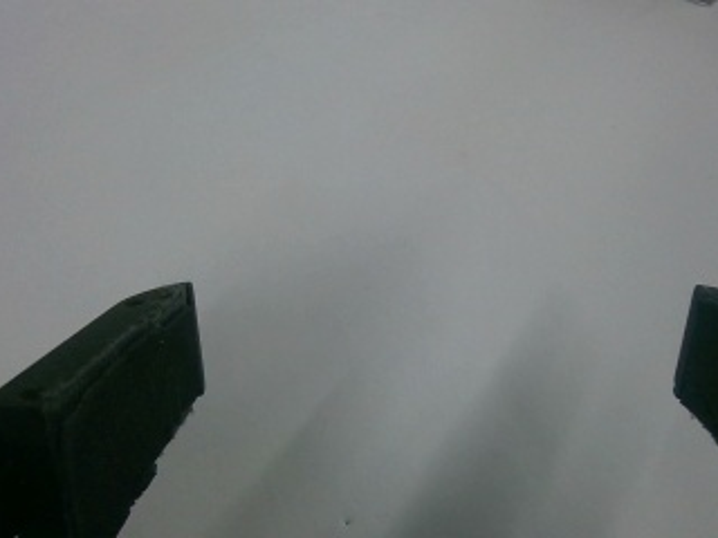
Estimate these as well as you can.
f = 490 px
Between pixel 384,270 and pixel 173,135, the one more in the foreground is pixel 384,270.
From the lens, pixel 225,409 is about 13.5 cm away.
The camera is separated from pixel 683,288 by 16.1 cm.
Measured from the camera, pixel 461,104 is 20.9 cm away.
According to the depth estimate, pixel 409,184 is 18.2 cm from the camera.
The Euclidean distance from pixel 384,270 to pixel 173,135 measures 9.9 cm.
